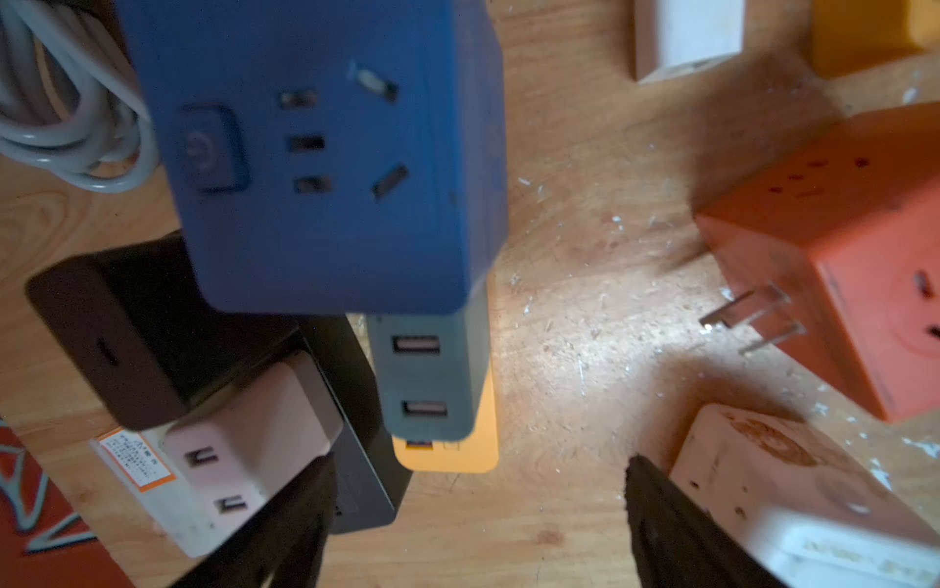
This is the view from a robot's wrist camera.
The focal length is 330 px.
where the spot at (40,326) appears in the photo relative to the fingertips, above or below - Above.
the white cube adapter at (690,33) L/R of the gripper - Right.
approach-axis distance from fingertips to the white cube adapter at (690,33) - 62 mm.
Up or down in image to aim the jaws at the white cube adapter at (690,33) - Up.
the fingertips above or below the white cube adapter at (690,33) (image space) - Below.
